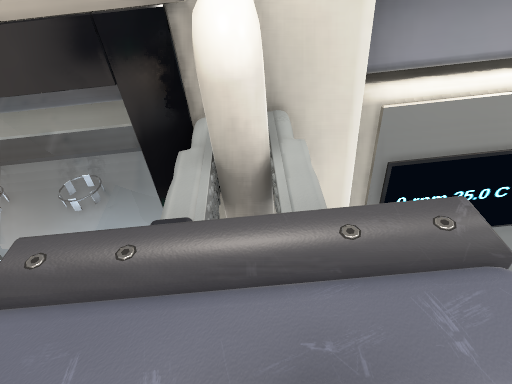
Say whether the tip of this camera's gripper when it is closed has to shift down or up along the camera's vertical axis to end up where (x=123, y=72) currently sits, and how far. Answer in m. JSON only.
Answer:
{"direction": "up", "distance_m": 0.021}

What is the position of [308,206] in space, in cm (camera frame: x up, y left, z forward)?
(-0.4, -1.6, 9.8)

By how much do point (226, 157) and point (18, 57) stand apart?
96 mm

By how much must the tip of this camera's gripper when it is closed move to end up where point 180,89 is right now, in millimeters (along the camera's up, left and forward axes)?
(15, 27, -18)

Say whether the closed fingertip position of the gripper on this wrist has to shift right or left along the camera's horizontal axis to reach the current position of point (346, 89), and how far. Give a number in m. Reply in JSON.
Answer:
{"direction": "right", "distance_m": 0.048}

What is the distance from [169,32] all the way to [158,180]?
7.5 centimetres

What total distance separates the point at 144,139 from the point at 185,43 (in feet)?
0.163

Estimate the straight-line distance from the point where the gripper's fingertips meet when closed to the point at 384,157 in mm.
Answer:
117

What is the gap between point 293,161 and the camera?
0.118 meters

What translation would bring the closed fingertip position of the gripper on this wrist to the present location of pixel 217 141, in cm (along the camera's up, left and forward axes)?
(-1.2, 0.7, -4.7)

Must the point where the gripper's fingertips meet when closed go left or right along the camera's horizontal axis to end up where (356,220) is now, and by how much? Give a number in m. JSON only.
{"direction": "right", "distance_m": 0.029}

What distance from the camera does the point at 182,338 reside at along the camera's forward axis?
0.056m

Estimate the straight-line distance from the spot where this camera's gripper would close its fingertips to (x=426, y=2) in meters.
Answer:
0.122

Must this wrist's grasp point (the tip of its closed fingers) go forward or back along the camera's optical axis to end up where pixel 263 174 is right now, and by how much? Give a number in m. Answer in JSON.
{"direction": "back", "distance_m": 0.037}

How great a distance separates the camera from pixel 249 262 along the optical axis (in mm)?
68

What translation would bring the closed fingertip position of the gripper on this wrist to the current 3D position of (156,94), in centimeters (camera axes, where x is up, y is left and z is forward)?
(1.4, 3.8, -1.7)

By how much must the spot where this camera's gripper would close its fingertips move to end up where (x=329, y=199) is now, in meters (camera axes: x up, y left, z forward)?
(-0.034, -0.050, 0.033)

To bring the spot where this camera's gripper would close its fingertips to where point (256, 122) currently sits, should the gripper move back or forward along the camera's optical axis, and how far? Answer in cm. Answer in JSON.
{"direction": "back", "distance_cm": 5.2}

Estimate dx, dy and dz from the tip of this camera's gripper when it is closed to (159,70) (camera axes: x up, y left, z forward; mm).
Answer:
(22, 34, -24)

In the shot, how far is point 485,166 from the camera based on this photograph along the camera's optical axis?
235 mm
